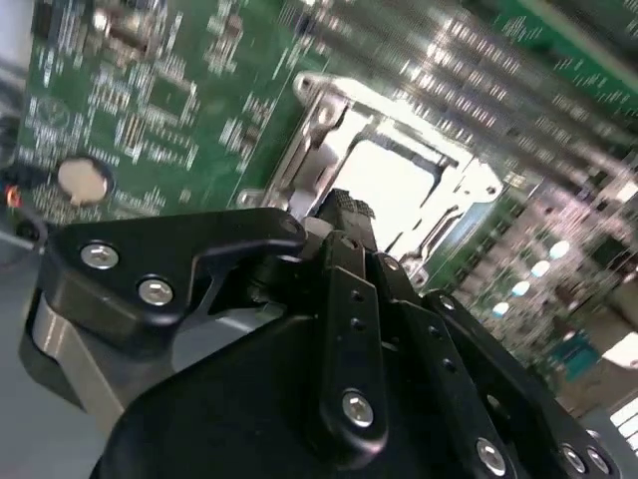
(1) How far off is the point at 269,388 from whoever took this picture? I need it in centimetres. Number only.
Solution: 7
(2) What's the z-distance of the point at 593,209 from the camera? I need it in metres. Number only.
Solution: 0.17
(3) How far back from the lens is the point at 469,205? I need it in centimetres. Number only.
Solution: 18
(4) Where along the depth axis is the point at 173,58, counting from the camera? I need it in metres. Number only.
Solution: 0.15
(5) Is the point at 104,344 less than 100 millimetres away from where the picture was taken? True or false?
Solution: true
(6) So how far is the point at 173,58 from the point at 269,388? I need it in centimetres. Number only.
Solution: 13
